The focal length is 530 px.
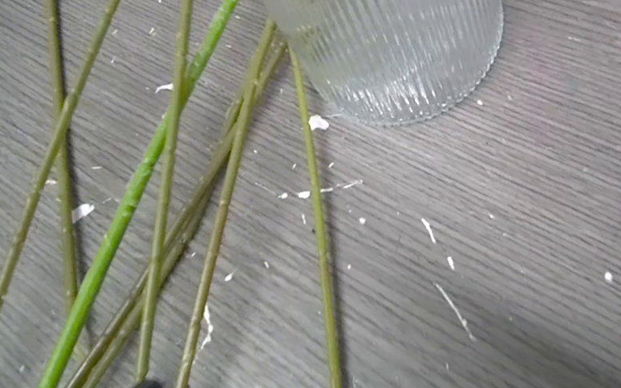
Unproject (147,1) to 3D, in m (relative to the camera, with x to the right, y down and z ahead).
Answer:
(-0.081, -0.094, 0.289)

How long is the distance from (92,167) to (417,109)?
148 mm

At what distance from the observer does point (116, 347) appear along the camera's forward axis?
0.228 m

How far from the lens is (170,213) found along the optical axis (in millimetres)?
240

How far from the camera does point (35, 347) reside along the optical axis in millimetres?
244

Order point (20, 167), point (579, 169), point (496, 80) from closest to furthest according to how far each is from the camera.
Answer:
point (579, 169), point (496, 80), point (20, 167)

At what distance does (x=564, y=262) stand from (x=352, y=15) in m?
0.103

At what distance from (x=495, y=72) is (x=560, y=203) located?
0.184ft

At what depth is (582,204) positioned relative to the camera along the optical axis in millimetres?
172

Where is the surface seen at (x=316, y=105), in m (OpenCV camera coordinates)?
(0.003, -0.035, 0.228)

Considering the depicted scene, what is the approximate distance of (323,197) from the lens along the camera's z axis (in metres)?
0.213

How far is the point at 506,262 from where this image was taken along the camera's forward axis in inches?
6.97

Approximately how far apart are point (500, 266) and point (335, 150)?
0.078 metres

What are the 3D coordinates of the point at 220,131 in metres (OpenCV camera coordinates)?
(-0.036, -0.027, 0.243)

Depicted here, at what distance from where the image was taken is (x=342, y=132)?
21.9 centimetres

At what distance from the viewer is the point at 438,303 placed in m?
0.183

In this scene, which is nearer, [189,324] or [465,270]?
[465,270]

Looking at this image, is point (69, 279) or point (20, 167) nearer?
point (69, 279)

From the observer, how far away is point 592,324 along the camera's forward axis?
0.161 meters

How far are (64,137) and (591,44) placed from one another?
0.238m

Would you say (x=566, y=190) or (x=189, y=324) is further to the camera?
(x=189, y=324)

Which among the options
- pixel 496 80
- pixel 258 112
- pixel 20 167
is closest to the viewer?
pixel 496 80

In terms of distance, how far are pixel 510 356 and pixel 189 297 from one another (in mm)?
120
